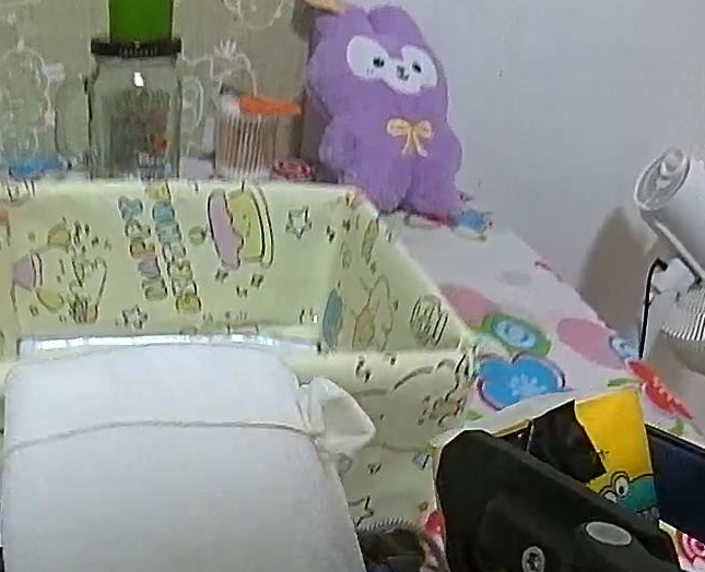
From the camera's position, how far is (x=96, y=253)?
31.9 cm

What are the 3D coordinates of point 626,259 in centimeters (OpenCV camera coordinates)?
(41.7, -5.1, 96.0)

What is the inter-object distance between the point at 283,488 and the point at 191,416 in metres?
0.024

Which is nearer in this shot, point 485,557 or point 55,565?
point 55,565

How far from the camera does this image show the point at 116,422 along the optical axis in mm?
120

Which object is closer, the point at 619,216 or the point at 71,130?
the point at 71,130

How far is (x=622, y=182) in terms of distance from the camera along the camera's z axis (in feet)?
2.915

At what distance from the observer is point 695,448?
137 mm

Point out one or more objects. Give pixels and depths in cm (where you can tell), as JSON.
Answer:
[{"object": "white soft pouch", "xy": [178, 543], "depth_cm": 10.1}, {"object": "purple plush", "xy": [384, 106], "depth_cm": 58.6}, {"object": "glass jar", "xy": [134, 106]}]

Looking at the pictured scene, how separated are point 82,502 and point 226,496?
0.083 feet

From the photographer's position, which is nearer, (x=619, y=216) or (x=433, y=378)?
(x=433, y=378)

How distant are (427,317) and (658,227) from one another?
1.977 ft

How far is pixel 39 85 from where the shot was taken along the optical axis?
583mm

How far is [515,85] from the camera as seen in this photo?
0.764 meters

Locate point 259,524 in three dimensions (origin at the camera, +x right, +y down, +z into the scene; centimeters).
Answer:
(-1.5, 4.1, 10.9)

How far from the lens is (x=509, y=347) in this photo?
0.439 m

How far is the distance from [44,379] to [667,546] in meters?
0.119

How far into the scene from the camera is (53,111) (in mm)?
599
